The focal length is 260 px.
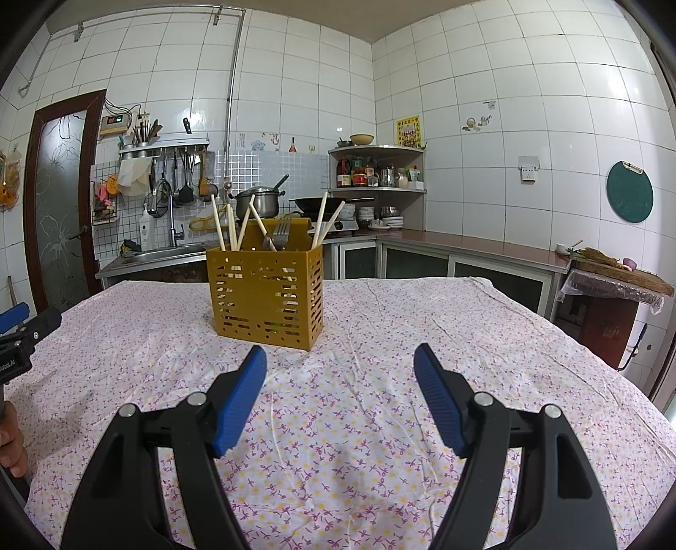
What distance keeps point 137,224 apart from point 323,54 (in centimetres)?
202.2

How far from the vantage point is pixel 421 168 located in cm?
185.3

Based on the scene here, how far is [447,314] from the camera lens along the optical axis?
422mm

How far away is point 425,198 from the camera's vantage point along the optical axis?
1.908 meters

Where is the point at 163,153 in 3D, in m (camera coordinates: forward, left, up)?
(1.174, 1.056, 0.755)

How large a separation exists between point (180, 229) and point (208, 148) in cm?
56.3

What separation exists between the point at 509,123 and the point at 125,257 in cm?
245.2

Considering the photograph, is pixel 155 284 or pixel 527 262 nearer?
pixel 155 284

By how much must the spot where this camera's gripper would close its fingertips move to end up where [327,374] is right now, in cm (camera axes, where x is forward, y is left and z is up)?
(15.5, 1.4, -7.3)

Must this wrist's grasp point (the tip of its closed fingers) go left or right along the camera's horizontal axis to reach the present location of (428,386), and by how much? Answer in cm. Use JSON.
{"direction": "right", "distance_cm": 3.3}

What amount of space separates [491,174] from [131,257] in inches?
87.70

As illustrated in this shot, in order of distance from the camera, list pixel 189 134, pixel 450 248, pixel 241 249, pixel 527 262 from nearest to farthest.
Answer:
1. pixel 241 249
2. pixel 527 262
3. pixel 450 248
4. pixel 189 134

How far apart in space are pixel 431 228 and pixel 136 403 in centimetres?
203.3

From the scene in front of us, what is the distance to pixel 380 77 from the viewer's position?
1942 millimetres

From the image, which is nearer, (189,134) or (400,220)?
(189,134)

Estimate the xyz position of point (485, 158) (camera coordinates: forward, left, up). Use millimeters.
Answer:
(1422, -990, 808)

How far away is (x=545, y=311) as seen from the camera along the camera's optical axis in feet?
2.680

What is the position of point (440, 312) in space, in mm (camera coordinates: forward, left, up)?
(433, -179, -60)

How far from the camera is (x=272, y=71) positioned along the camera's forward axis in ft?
4.839

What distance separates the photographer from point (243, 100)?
143.1cm

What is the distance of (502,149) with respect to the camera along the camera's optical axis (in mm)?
1303

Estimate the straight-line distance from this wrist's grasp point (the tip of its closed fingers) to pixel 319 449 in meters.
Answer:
0.116

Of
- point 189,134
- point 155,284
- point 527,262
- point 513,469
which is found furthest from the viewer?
point 189,134

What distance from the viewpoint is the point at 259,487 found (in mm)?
137

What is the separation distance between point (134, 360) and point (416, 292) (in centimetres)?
54.1

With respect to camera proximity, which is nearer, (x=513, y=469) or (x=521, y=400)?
(x=513, y=469)

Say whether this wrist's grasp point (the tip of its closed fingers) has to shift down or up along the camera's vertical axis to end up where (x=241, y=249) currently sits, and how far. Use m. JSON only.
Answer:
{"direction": "up", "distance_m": 0.084}
